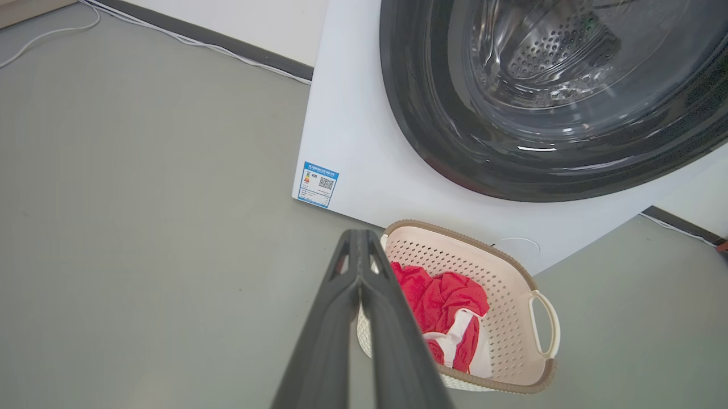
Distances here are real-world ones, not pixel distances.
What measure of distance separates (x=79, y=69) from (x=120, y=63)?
3.72 inches

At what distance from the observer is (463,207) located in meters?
0.529

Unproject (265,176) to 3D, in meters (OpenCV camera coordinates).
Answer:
(-0.219, -0.043, 0.633)

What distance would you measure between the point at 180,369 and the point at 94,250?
0.249 metres

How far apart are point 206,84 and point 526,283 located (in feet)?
3.009

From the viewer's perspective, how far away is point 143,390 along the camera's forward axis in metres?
0.353

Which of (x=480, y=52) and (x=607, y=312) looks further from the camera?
(x=607, y=312)

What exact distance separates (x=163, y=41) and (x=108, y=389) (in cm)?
94.2

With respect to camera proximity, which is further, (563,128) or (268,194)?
(268,194)

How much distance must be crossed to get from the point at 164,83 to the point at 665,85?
40.18 inches

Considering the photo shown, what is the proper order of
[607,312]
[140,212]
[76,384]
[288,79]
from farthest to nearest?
1. [288,79]
2. [607,312]
3. [140,212]
4. [76,384]

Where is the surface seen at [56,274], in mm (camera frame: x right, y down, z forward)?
(-471, 122, 405)

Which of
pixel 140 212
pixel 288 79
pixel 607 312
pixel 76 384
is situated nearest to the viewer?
pixel 76 384

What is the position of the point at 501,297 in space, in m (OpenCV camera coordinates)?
(0.264, 0.192, 0.513)

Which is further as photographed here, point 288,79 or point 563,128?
point 288,79

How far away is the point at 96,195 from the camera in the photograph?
50.0 centimetres

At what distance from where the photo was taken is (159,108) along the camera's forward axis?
0.672m

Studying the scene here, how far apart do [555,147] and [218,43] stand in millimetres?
1017

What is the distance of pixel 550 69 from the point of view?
0.383 metres

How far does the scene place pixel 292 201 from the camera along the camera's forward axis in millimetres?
613

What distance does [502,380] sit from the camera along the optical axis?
437 mm

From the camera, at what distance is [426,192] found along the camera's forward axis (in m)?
0.517

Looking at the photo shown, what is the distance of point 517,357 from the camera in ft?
1.435
